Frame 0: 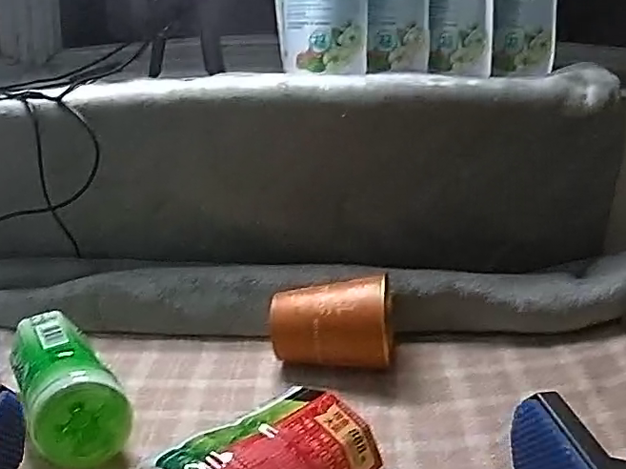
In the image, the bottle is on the left.
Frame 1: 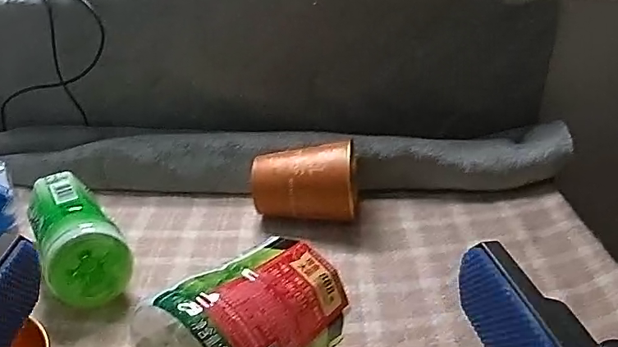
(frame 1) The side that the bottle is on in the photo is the left.
